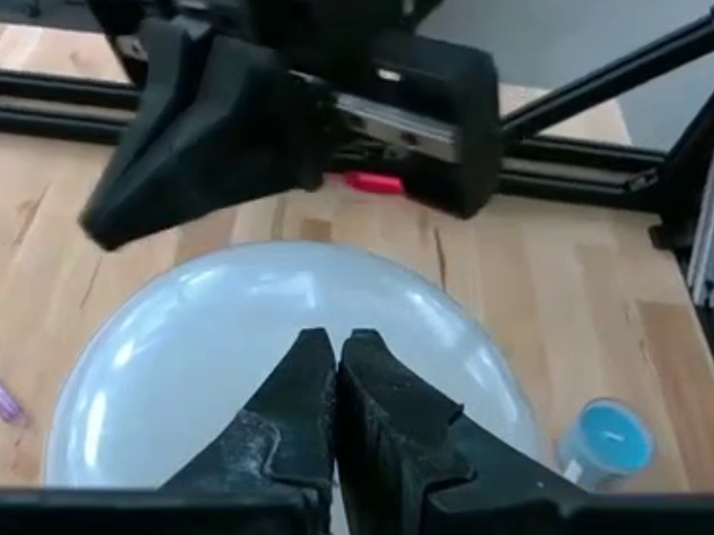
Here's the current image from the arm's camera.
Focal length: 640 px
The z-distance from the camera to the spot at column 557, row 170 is 62.0 cm.
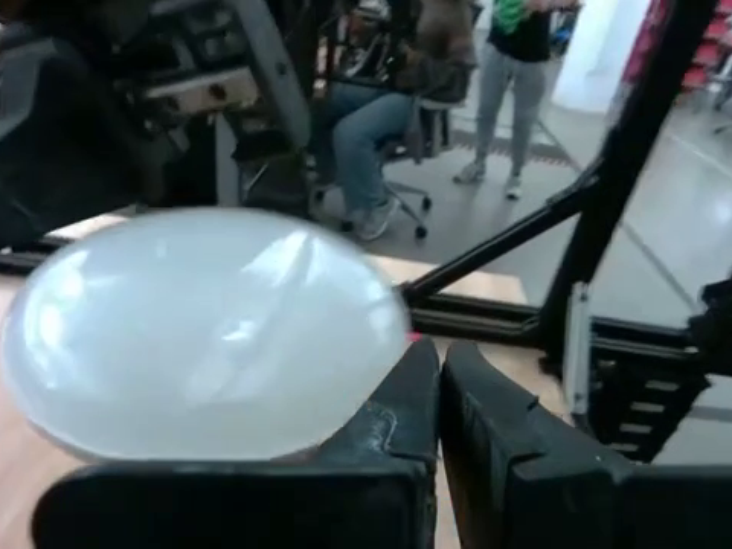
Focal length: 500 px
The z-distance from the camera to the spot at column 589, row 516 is 3.9 cm.
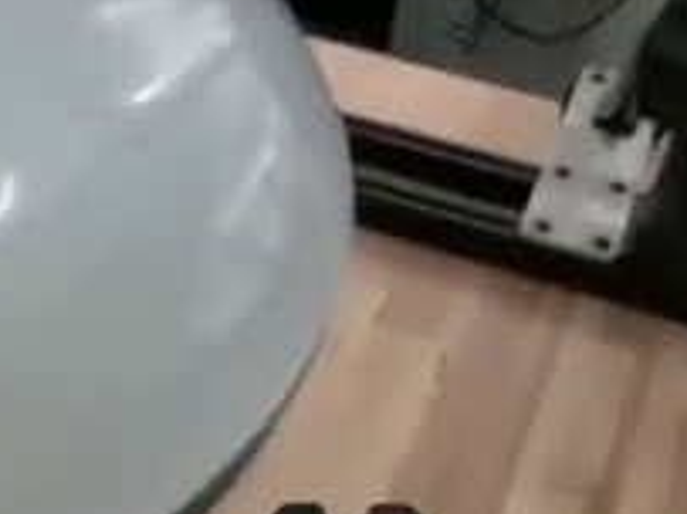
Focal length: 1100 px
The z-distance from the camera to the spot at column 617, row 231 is 57.0 cm.
